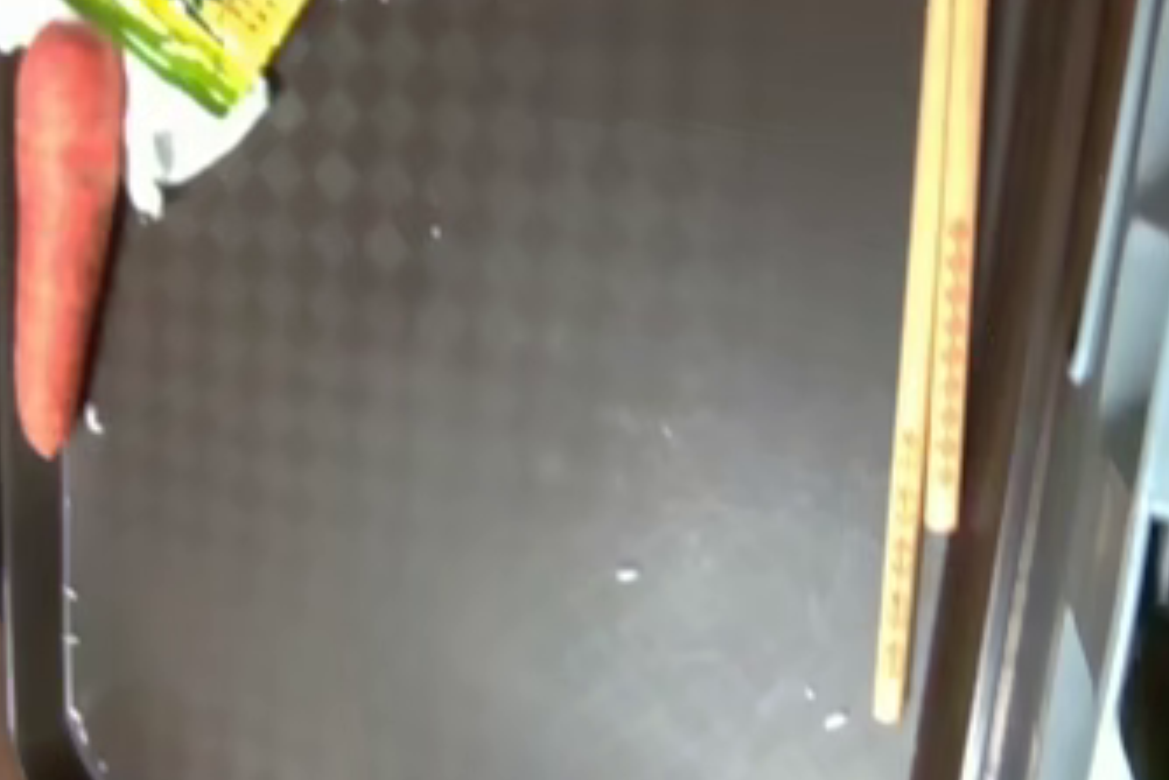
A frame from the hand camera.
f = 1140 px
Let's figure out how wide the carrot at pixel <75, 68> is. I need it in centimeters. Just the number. 2.5
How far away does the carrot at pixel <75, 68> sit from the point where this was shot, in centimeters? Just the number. 31.4
